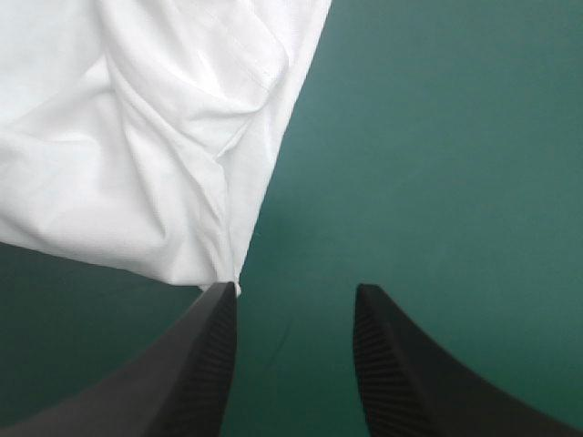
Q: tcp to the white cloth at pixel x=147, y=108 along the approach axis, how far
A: 12.0 centimetres forward.
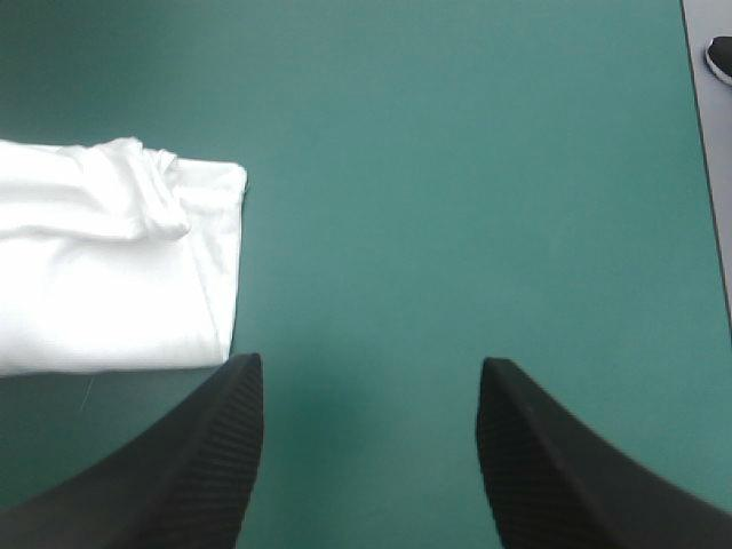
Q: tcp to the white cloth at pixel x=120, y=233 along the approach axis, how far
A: 20.1 centimetres forward.
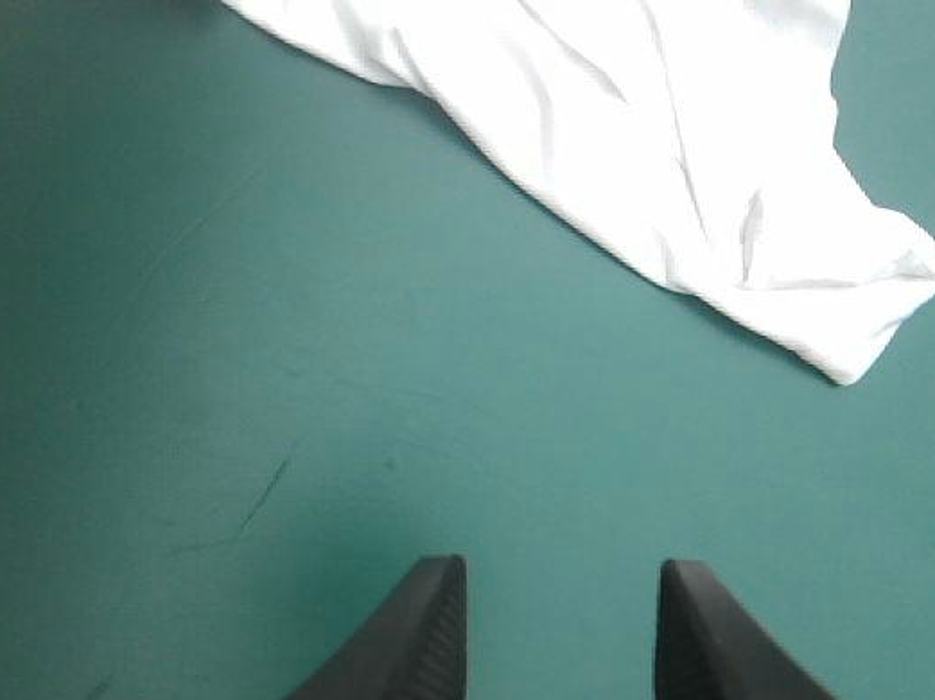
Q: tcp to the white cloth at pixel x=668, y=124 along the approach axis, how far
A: 26.1 centimetres forward.
